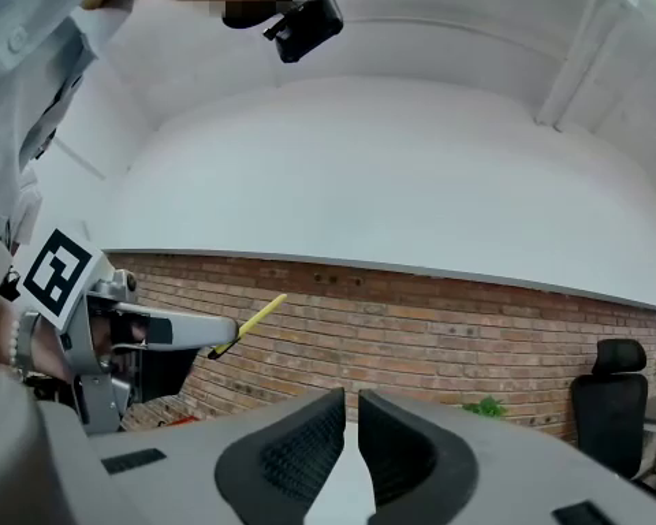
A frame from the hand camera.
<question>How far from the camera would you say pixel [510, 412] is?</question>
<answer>57.3 cm</answer>
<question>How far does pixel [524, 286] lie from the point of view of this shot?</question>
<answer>71.1 cm</answer>
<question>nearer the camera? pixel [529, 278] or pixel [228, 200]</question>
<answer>Pixel [529, 278]</answer>
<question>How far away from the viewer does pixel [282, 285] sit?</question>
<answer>106.2 cm</answer>
